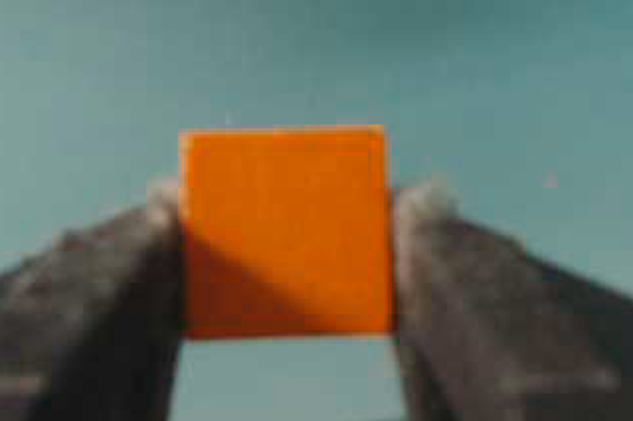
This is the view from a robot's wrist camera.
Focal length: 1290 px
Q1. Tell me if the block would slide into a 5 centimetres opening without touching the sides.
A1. Yes.

